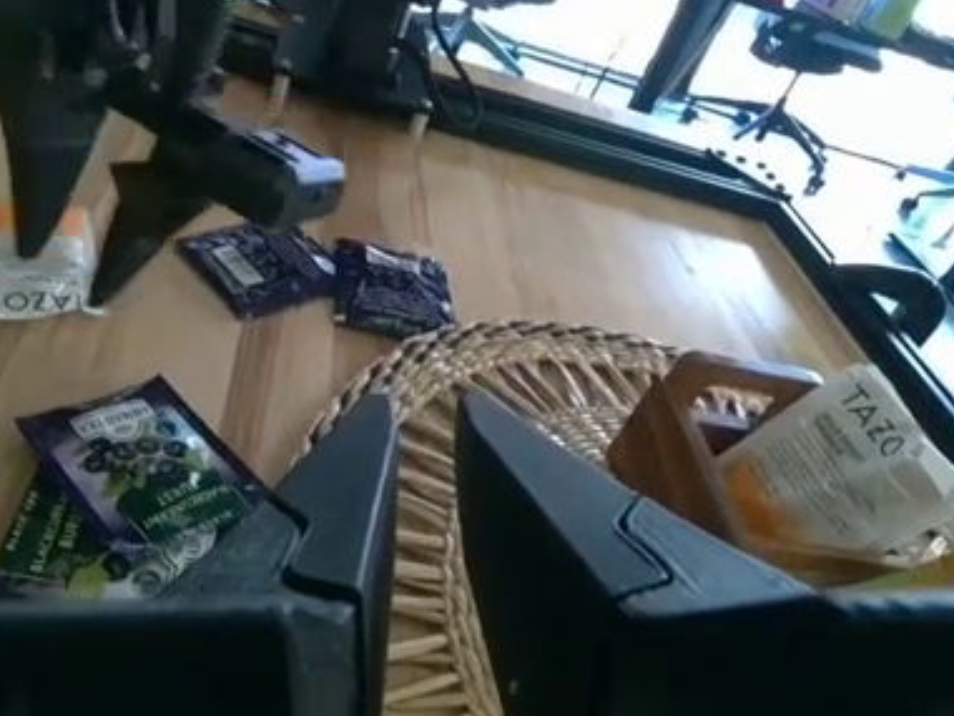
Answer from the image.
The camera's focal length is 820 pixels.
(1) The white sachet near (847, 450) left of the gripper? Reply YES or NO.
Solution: NO.
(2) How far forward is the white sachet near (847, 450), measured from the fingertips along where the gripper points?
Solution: About 17.5 cm.
